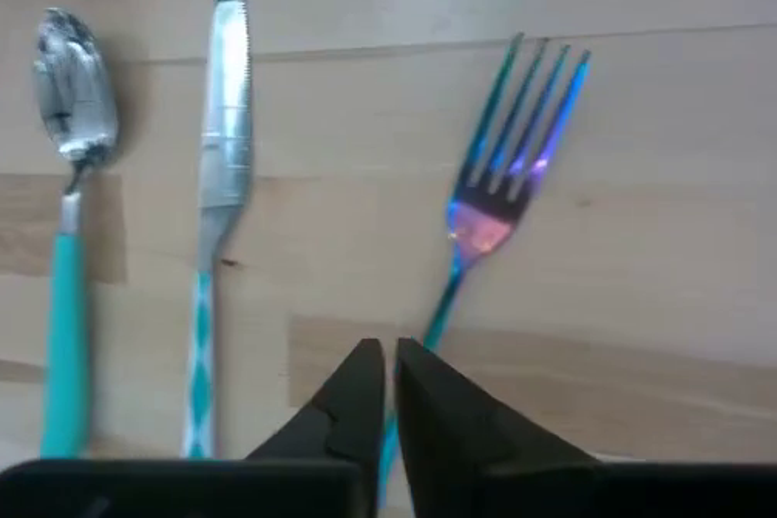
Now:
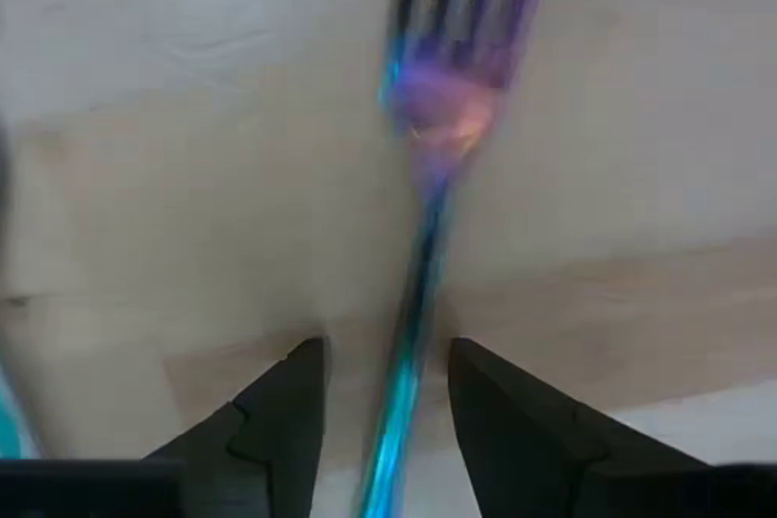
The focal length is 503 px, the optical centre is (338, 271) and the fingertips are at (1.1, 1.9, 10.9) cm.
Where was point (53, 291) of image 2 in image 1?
[252, 265]
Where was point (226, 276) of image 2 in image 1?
[338, 282]
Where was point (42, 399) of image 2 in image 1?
[225, 320]
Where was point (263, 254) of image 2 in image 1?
[360, 276]
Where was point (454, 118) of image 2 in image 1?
[477, 233]
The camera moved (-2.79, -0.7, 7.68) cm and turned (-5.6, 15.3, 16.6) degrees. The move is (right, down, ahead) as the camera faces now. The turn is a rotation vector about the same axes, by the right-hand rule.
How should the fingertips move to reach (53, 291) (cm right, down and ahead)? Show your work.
Same point in image 1: (252, 265)
Lens distortion: small
Without the rotation = (252, 265) rotated by (5.6, -15.3, -16.6) degrees = (99, 261)
Parallax in x = 99 − 53 = 46 px
Pixels from centre = 99 − 338 = -239 px
Depth = (focal length × move right − pixels from centre × move ahead) / parallax = (503 × (-2.79) − (-239) × 7.68) / 46 = (-1403.37 − (-1835.52)) / 46 = 432.15 / 46 = 9.4 cm
Right of the camera = (x − centre x) × depth / focal length = (53 − 338) × 9.4 / 503 = -5.3 cm
Down from the camera = (y − centre y) × depth / focal length = (291 − 271) × 9.4 / 503 = 0.4 cm
From the fingertips = (right, down, depth) − fingertips = (-5.3, 0.4, 9.4) − (1.1, 1.9, 10.9) = (-6.4, -1.5, -1.5) cm
Would closing now pinch that exact spot? no
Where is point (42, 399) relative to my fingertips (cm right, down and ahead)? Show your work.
Same point in image 1: (225, 320)
Lens distortion: small
Without the rotation = (225, 320) rotated by (5.6, -15.3, -16.6) degrees = (89, 327)
Parallax in y = 327 − 399 = -72 px
Pixels from centre = 327 − 271 = 56 px
Depth = (focal length × move down − pixels from centre × move ahead) / parallax = (503 × (-0.7) − 56 × 7.68) / (-72) = (-352.1 − 430.08) / (-72) = -782.18 / (-72) = 10.9 cm
Right of the camera = (x − centre x) × depth / focal length = (42 − 338) × 10.9 / 503 = -6.4 cm
Down from the camera = (y − centre y) × depth / focal length = (399 − 271) × 10.9 / 503 = 2.8 cm
From the fingertips = (right, down, depth) − fingertips = (-6.4, 2.8, 10.9) − (1.1, 1.9, 10.9) = (-7.5, 0.9, 0.0) cm
Would closing now pinch that exact spot? no
